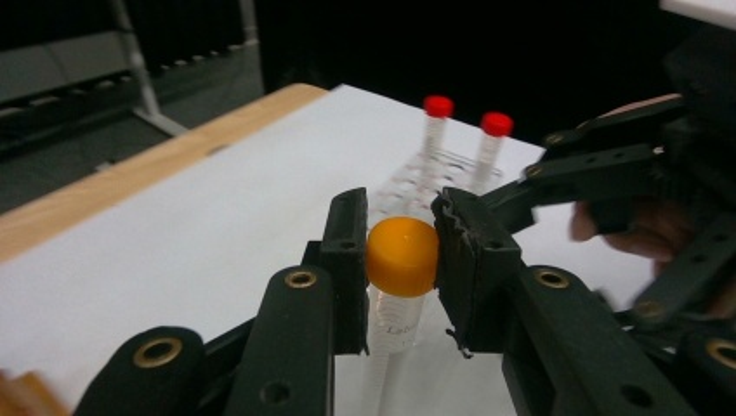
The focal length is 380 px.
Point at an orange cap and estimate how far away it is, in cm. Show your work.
Position in the image: (401, 248)
Edges: (402, 217), (402, 295)
Size in the image = 295 - 217 = 78 px
Actual size: about 1.9 cm
Distance = focal length * actual size / size in the image = 380 * 1.9 / 78 = 9.3 cm
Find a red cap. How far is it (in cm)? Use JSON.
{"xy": [497, 123], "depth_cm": 29.3}
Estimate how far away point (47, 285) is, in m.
0.30
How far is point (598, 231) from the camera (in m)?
0.19
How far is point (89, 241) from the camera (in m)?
0.34
